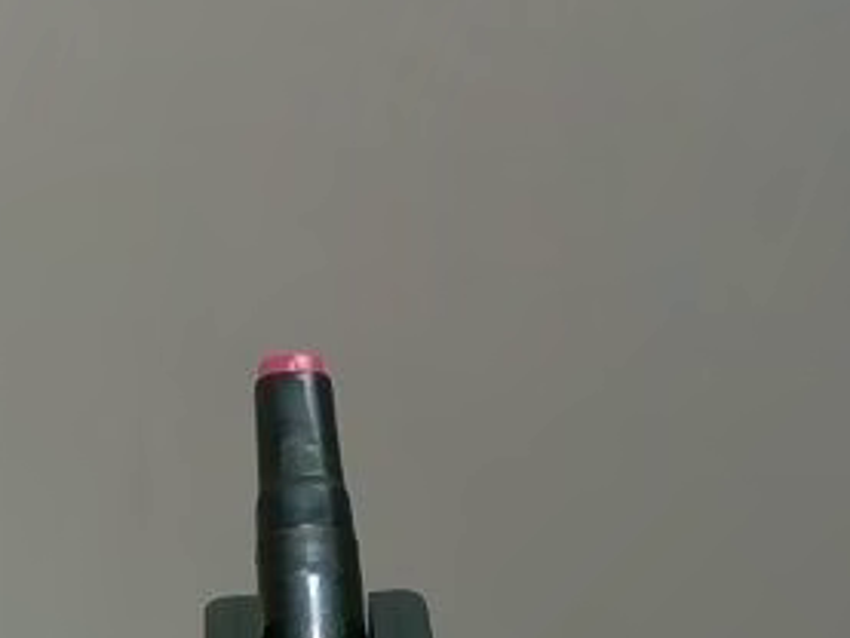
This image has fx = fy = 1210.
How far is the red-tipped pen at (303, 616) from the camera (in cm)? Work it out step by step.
Physical size ≈ 1.3 cm
Edges: (262, 619), (366, 613)
Size in the image = √((366 - 262)² + (619 - 613)²) = 104 px
Distance = focal length × physical size / size in the image = 1210 × 1.3 / 104 = 15.1 cm
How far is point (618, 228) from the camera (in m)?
0.261
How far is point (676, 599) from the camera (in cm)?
26.2
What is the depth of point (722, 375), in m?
0.254
